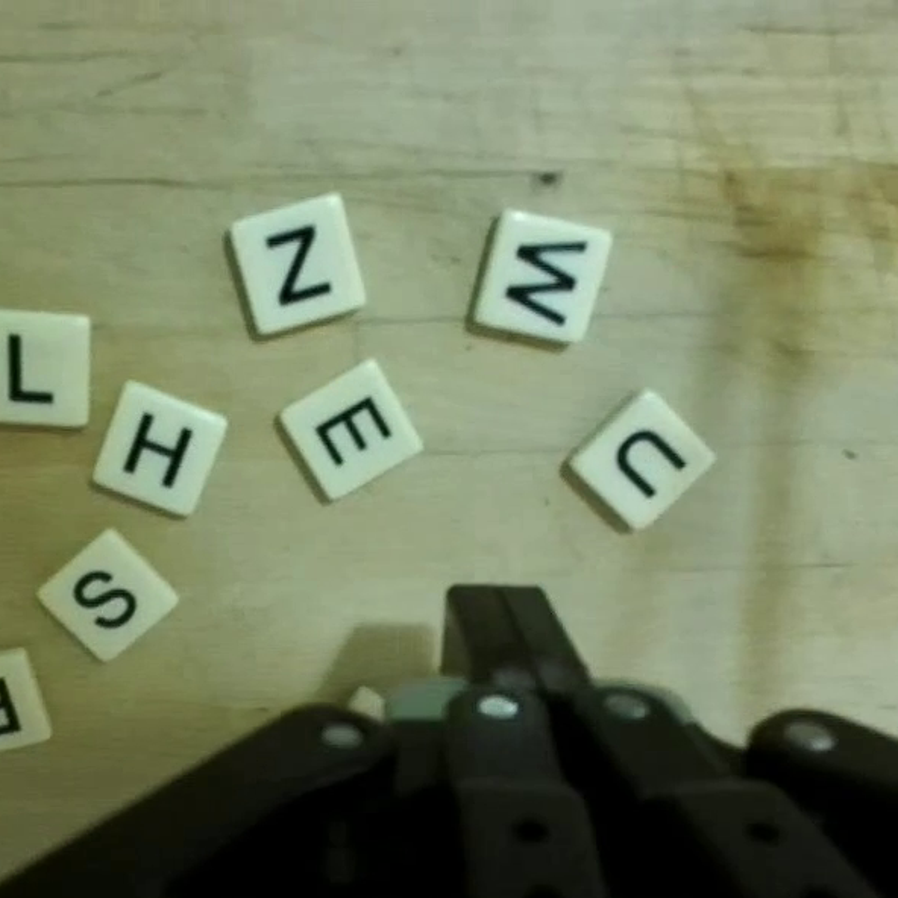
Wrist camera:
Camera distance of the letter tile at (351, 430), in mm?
191 mm from the camera.
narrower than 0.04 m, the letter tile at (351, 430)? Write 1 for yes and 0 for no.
1
